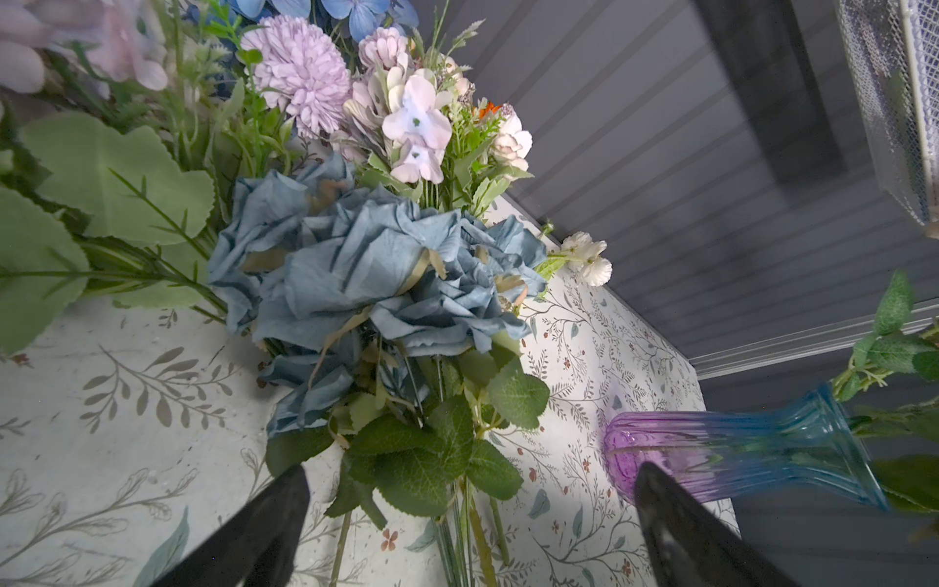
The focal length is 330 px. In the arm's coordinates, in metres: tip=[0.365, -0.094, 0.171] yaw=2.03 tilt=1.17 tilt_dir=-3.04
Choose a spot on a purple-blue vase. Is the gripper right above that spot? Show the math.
Purple-blue vase: pixel (736, 453)
Where the gripper would land: (296, 503)
Gap right in the image ≈ 0.359 m
Gap up in the image ≈ 0.042 m
Image right, in the arm's axes = (cos(yaw), sin(yaw)) = (cos(2.03), sin(2.03)) = (-0.443, 0.896)
Image up, in the arm's axes = (-sin(yaw), cos(yaw)) = (-0.896, -0.443)
Move = gap right × image right + gap up × image up = 0.359 × (-0.443, 0.896) + 0.042 × (-0.896, -0.443) = (-0.197, 0.303) m
Goal = tip + move = (0.365, -0.094) + (-0.197, 0.303) = (0.168, 0.209) m
Length of the move = √((-0.197)² + 0.303²) = 0.361 m
Lined up (within 0.02 m)? 0.361 ≥ 0.02, so no
